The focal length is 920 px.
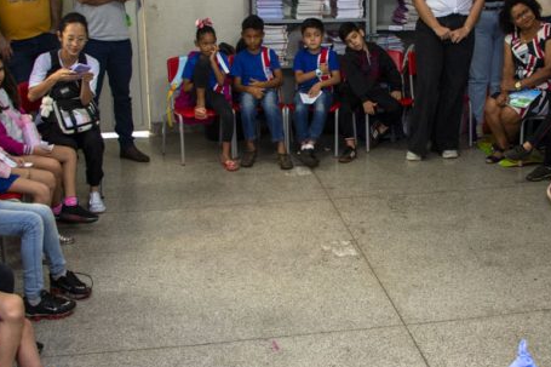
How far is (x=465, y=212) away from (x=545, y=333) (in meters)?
1.68

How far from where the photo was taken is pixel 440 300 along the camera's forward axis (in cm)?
412

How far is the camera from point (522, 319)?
3.90 metres

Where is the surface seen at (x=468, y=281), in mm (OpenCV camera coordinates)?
(912, 467, 4323)

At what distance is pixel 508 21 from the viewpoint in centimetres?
637

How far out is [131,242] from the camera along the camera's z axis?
16.5ft

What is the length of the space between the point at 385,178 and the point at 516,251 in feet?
5.20

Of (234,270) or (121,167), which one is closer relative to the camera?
(234,270)

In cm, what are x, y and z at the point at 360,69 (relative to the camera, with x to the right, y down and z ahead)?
(62, -83, 667)

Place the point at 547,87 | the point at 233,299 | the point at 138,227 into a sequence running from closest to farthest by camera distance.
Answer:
the point at 233,299 < the point at 138,227 < the point at 547,87

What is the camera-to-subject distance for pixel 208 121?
268 inches

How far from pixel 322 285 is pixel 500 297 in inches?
32.7

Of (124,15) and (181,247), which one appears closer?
(181,247)

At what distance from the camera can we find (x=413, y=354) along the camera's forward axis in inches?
143

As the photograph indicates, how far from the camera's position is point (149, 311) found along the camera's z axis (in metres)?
4.13

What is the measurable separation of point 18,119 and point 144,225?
886mm

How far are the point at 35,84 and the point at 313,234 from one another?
1.83m

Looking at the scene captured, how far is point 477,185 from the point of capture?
19.4ft

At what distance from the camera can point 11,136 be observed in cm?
496

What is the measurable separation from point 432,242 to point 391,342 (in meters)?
1.22

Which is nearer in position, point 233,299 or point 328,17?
point 233,299

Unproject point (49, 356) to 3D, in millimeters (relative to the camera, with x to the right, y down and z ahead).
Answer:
(-871, 670, 3751)

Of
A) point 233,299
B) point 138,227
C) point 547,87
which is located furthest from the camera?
point 547,87
